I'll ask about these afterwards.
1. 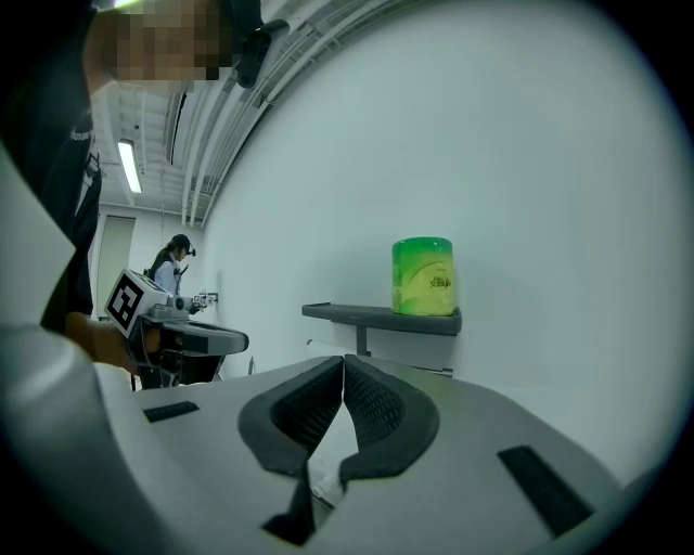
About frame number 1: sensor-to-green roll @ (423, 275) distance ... 8 inches.
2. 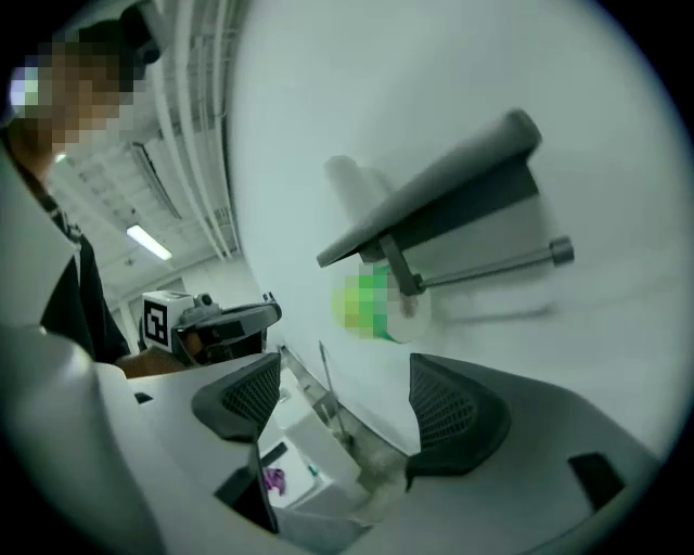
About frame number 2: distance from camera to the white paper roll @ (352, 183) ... 8 inches.
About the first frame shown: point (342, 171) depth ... 18 inches.
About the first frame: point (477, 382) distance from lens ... 8 inches.
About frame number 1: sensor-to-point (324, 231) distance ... 19 inches.
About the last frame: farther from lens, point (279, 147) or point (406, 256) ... Point (279, 147).
